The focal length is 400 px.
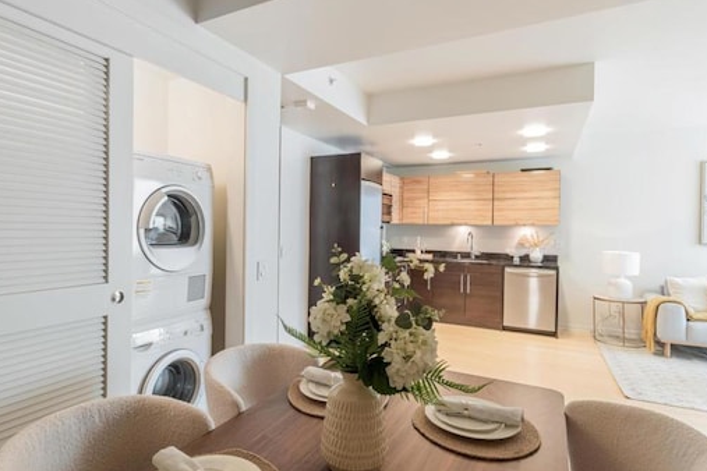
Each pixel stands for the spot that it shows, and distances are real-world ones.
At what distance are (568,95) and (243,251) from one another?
2654 millimetres

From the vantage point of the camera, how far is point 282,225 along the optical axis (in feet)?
12.6

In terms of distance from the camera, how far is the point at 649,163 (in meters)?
5.22

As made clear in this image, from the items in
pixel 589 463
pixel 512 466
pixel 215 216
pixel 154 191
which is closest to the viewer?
pixel 512 466

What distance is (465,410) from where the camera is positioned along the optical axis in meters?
1.21

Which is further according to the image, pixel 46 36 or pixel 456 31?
pixel 456 31

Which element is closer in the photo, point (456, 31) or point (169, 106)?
point (456, 31)

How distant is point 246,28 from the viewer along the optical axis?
6.57ft

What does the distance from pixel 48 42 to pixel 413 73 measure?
2552 millimetres

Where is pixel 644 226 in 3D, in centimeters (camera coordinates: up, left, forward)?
(11, -361, 523)

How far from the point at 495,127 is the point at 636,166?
260 cm

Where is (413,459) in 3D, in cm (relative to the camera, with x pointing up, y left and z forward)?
(-57, -15, 103)

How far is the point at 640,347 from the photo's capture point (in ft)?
15.4

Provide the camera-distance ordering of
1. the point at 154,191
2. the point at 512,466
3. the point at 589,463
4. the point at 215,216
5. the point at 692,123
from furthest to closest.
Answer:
the point at 692,123, the point at 215,216, the point at 154,191, the point at 589,463, the point at 512,466

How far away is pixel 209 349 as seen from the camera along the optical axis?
7.57 ft

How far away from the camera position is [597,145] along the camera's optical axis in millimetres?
5415

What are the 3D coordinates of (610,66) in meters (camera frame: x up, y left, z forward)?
(1.27, -1.91, 3.12)

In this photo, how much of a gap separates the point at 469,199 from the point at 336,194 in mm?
2312

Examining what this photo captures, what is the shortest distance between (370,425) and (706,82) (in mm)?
4231

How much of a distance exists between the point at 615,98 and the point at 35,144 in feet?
14.8

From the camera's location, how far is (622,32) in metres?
2.61

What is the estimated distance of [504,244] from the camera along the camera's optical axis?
5.86m

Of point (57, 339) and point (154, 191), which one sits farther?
point (154, 191)
